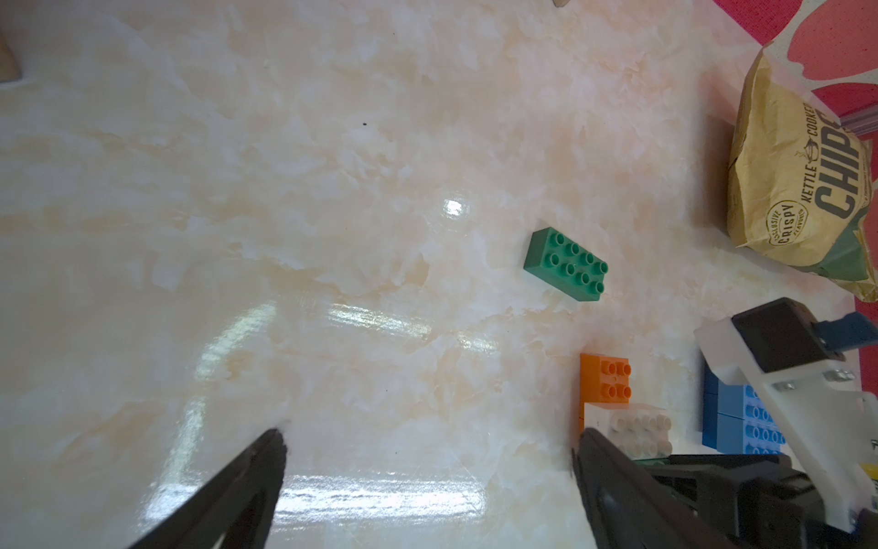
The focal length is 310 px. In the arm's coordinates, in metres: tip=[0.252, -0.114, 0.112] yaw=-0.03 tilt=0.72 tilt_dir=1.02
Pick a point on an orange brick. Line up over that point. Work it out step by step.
Orange brick: at (605, 372)
Spot straight below the gripper: (368, 380)
Error right in the image ≈ 0.181 m
Error up in the image ≈ -0.005 m, ignoring height (the point only appears above the landing spot because of the viewpoint)
Image right, in the arm's axes = (cos(yaw), sin(yaw)) = (cos(-0.03), sin(-0.03)) = (1.000, -0.030)
Image up, in the arm's axes = (-sin(yaw), cos(yaw)) = (0.030, 1.000)
Move = error right * image right + error up * image up = 0.181 * (1.000, -0.030) + (-0.005) * (0.030, 1.000) = (0.181, -0.010) m
Goal = tip + move = (0.252, -0.114) + (0.181, -0.010) = (0.433, -0.124) m
Length of the move = sqrt(0.181^2 + (-0.010)^2) = 0.181 m
Already lined up (within 0.02 m)? 0.181 >= 0.02, so no
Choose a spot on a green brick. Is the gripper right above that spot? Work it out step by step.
Green brick: at (559, 261)
Spot straight below the gripper: (368, 380)
Error right in the image ≈ 0.136 m
Error up in the image ≈ 0.074 m
Image right, in the arm's axes = (cos(yaw), sin(yaw)) = (cos(-0.03), sin(-0.03)) = (1.000, -0.030)
Image up, in the arm's axes = (-sin(yaw), cos(yaw)) = (0.030, 1.000)
Move = error right * image right + error up * image up = 0.136 * (1.000, -0.030) + 0.074 * (0.030, 1.000) = (0.138, 0.070) m
Goal = tip + move = (0.252, -0.114) + (0.138, 0.070) = (0.390, -0.044) m
Length of the move = sqrt(0.138^2 + 0.070^2) = 0.155 m
Lined up (within 0.02 m)? 0.155 >= 0.02, so no
